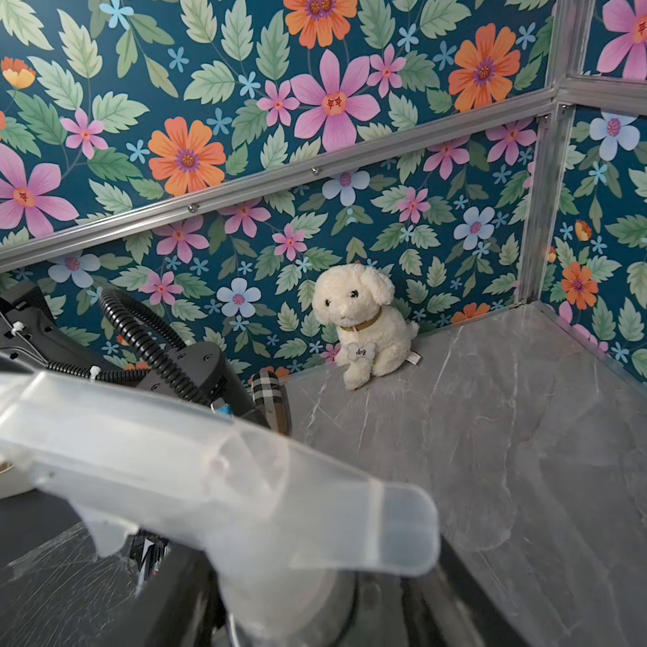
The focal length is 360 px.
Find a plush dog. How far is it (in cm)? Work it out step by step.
Position in the image: (355, 290)
Edges: (340, 266), (390, 372)
Span in the image = sqrt((390 - 340)^2 + (372 - 266)^2) = 117 px
Real span ≈ 22.0 cm
Depth = focal length * real span / span in the image = 360 * 22.0 / 117 = 67.7 cm
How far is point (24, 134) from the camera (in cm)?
52.5
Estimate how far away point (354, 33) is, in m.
0.528
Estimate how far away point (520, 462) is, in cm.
55.5
